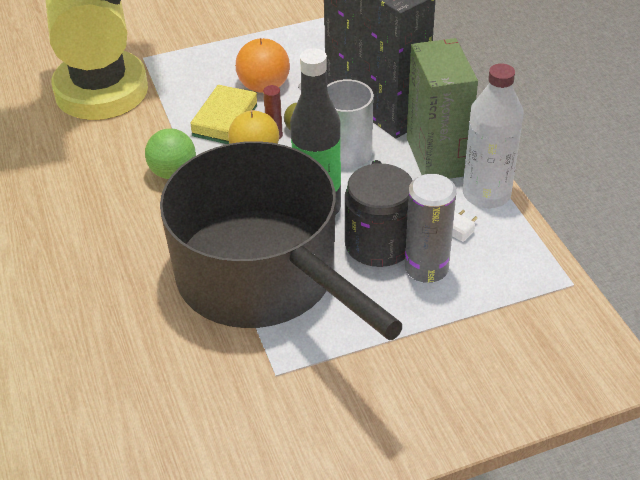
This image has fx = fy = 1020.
what is distance of the plug seen at (463, 226) to the camera
A. 45 centimeters B. 90 centimeters C. 126 centimeters D. 64 centimeters
C
what is distance of the mug seen at (353, 120) to the camera
A. 131 centimeters B. 84 centimeters C. 321 centimeters D. 205 centimeters
A
what is distance of the jar seen at (377, 214) to the camera
A. 117 centimeters B. 207 centimeters
A
what is distance of the box seen at (440, 106) to the camera
A. 126 centimeters B. 405 centimeters C. 226 centimeters D. 726 centimeters
A
what is distance of pixel (261, 176) to the camera
A. 59 centimeters B. 273 centimeters C. 27 centimeters D. 127 centimeters
D
what is distance of pixel (147, 231) to the camera
A. 83 centimeters B. 130 centimeters
B
Out of pixel (635, 20) and pixel (635, 347), which is closer in?
A. pixel (635, 347) B. pixel (635, 20)
A
